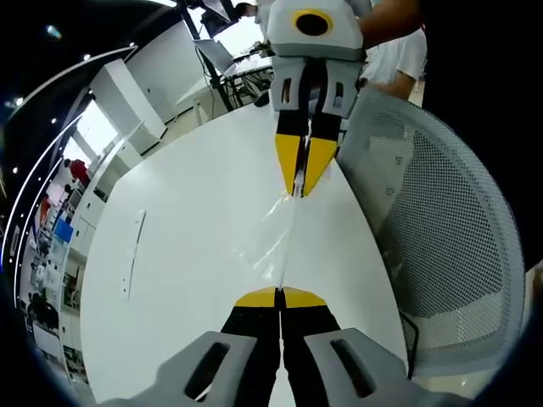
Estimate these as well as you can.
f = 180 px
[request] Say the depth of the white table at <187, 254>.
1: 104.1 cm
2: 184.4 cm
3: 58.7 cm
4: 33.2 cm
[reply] 4
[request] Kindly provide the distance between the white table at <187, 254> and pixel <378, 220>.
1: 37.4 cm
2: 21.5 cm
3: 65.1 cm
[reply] 1
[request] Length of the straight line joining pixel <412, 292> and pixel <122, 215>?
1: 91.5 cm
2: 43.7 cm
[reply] 1
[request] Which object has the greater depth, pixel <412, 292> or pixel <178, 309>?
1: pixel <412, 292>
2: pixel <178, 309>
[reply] 2
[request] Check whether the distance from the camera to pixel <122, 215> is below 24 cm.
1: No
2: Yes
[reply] 1
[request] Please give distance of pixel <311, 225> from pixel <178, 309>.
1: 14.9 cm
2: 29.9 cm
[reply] 2
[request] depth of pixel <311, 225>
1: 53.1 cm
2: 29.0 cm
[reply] 2
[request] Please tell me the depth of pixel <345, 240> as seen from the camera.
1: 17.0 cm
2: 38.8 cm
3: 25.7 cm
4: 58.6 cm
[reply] 3
